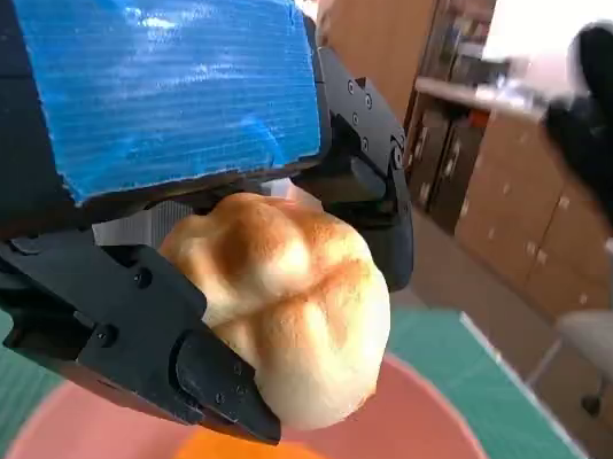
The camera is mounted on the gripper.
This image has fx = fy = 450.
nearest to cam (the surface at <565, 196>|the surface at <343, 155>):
surface at <343, 155>
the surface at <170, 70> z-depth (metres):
0.066
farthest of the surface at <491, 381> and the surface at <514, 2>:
surface at <514, 2>
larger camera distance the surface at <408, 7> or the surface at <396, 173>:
surface at <408, 7>
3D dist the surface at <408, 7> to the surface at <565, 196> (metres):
2.495
